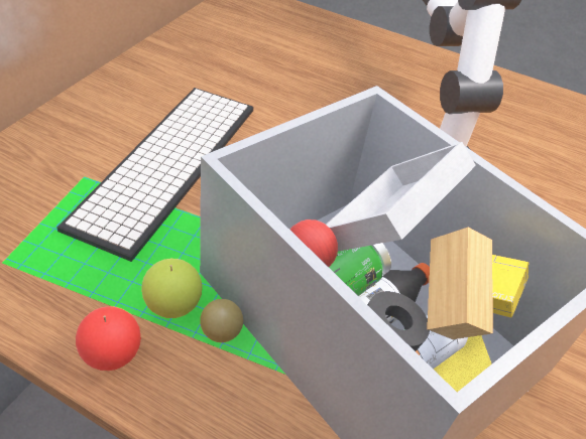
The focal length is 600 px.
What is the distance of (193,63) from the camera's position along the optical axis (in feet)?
4.147

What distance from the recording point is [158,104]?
115.0 centimetres

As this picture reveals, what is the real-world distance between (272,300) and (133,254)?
26.0cm

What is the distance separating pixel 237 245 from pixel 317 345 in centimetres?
15.7

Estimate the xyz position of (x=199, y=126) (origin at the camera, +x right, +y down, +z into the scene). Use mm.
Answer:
(-172, -170, 1087)

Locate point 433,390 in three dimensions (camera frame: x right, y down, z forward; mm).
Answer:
(122, 150, 534)

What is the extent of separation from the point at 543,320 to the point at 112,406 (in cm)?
54.9

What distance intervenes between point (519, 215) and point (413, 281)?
0.541 ft

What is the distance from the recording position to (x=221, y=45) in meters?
1.328

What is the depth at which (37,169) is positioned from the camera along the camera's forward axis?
984mm

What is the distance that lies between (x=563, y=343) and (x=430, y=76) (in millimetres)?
776

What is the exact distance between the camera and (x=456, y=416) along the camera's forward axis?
52.3 centimetres

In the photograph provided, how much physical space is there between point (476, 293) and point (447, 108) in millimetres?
457

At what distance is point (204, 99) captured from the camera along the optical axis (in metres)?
1.148

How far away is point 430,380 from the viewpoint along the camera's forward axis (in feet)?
1.764

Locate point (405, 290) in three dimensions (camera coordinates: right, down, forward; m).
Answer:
(0.150, 0.095, 0.811)

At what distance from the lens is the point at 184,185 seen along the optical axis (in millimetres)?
976

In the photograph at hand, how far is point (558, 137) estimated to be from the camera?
3.993 feet
